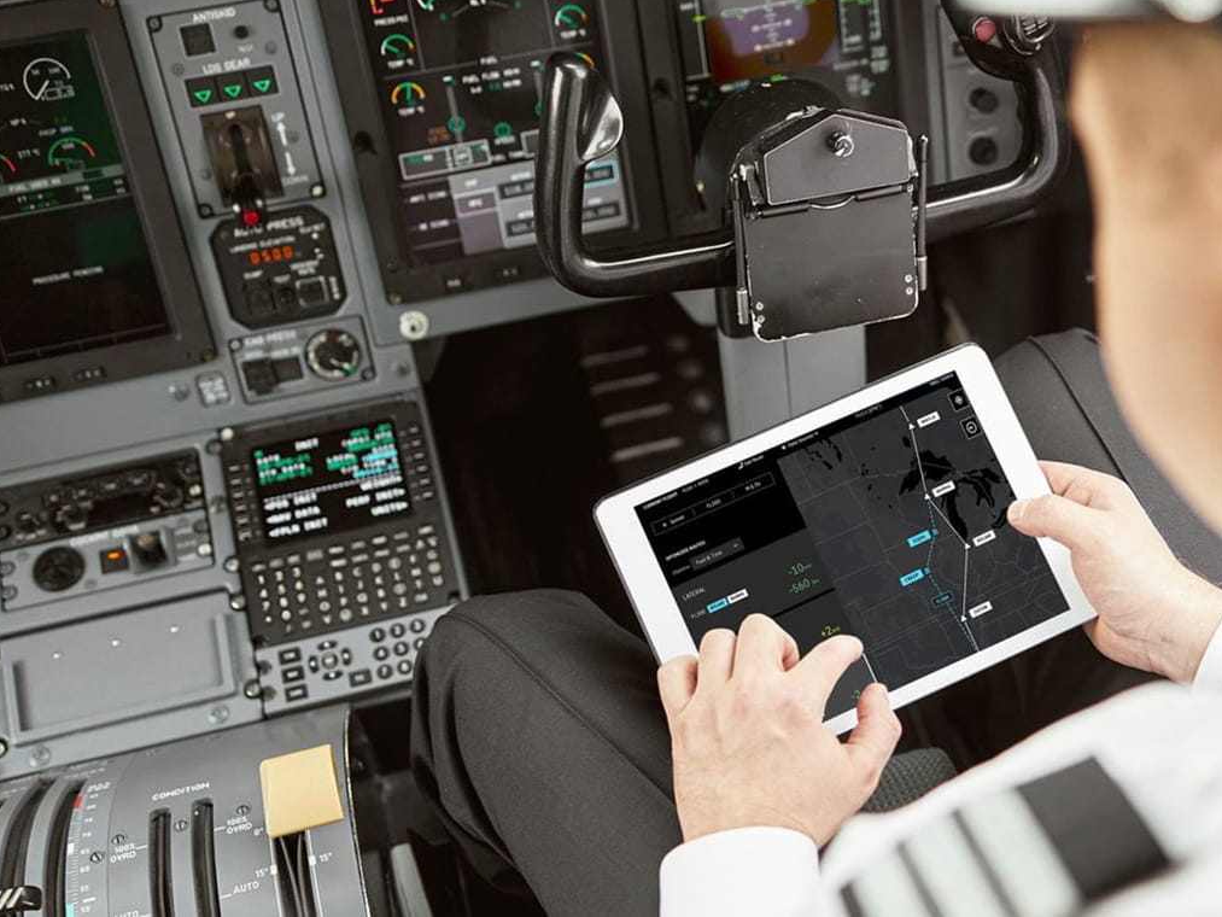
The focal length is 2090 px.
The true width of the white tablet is 25.0 cm.
